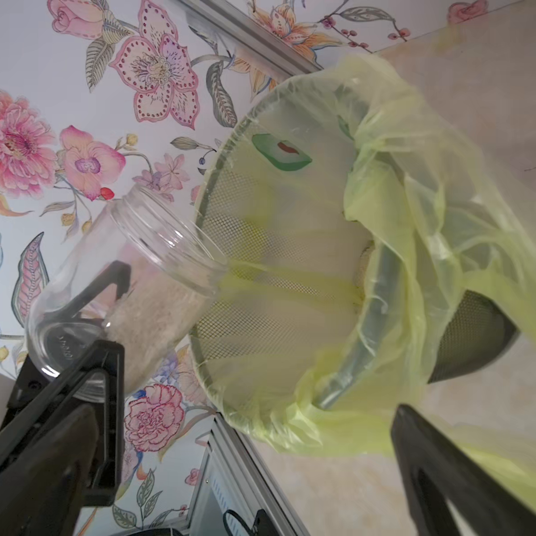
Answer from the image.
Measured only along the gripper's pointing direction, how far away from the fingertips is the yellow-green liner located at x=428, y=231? 5.5 cm
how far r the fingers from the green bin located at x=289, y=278 26.2 cm
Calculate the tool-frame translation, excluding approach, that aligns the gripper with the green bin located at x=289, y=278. right by 5.1 cm, then down by 9.0 cm
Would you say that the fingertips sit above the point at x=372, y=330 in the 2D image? no
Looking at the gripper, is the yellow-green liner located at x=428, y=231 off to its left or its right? right
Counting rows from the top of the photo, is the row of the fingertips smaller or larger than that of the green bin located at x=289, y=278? larger
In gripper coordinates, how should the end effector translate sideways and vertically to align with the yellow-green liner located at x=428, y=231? right by 7.7 cm, then up by 4.1 cm
